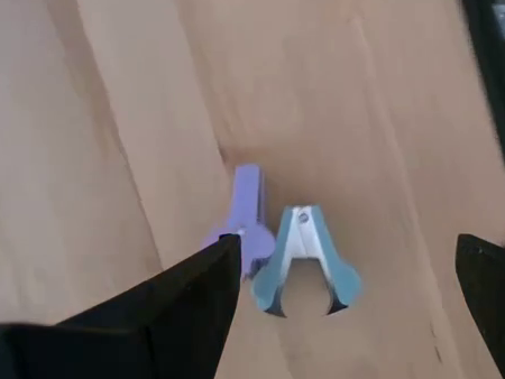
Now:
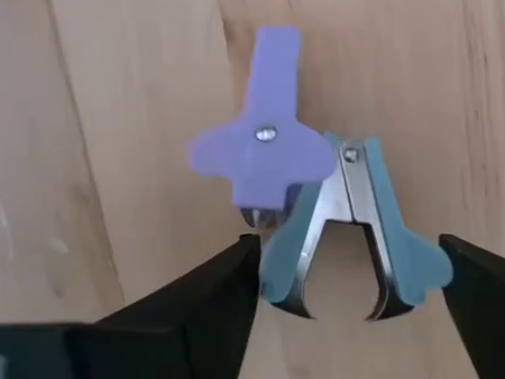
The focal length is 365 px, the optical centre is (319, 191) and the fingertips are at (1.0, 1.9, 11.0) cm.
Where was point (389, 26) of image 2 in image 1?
[321, 133]
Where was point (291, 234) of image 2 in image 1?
[267, 269]
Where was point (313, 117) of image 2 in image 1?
[281, 190]
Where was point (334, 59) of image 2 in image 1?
[289, 157]
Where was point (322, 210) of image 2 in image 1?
[289, 252]
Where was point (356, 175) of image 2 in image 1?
[307, 229]
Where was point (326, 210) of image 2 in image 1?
[291, 252]
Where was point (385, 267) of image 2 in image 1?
[330, 283]
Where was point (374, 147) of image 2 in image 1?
[317, 212]
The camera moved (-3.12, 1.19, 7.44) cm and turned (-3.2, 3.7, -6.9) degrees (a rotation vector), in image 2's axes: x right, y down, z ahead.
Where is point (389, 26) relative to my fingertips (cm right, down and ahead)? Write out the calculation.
Same point in image 1: (321, 133)
Lens distortion: small
Corrected for the turn = (321, 133) rotated by (3.2, -3.7, 6.9) degrees = (306, 111)
Shift in y = 111 - 26 = 85 px
Pixels from centre = 111 - 191 = -80 px
Depth = (focal length · move down - pixels from centre · move ahead) / shift = (365 · 1.19 - (-80) · 7.44) / 85 = (434.35 - (-595.2)) / 85 = 1029.55 / 85 = 12.1 cm
Right of the camera = (x - centre x) · depth / focal length = (389 - 319) · 12.1 / 365 = 2.3 cm
Down from the camera = (y - centre y) · depth / focal length = (26 - 191) · 12.1 / 365 = -5.5 cm
From the fingertips = (right, down, depth) - fingertips = (2.3, -5.5, 12.1) - (1.0, 1.9, 11.0) = (1.3, -7.4, 1.1) cm
Between the fingers? no
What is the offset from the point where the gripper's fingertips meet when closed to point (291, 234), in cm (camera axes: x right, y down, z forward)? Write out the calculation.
Same point in image 1: (267, 269)
Lens distortion: small
Corrected for the turn = (267, 269) rotated by (3.2, -3.7, 6.9) degrees = (236, 241)
Shift in x = 236 - 291 = -55 px
Pixels from centre = 236 - 319 = -83 px
Depth = (focal length · move right - pixels from centre · move ahead) / shift = (365 · (-3.12) - (-83) · 7.44) / (-55) = (-1138.8 - (-617.52)) / (-55) = -521.28 / (-55) = 9.5 cm
Right of the camera = (x - centre x) · depth / focal length = (291 - 319) · 9.5 / 365 = -0.7 cm
Down from the camera = (y - centre y) · depth / focal length = (234 - 191) · 9.5 / 365 = 1.1 cm
From the fingertips = (right, down, depth) - fingertips = (-0.7, 1.1, 9.5) - (1.0, 1.9, 11.0) = (-1.7, -0.8, -1.5) cm
Between the fingers? maybe
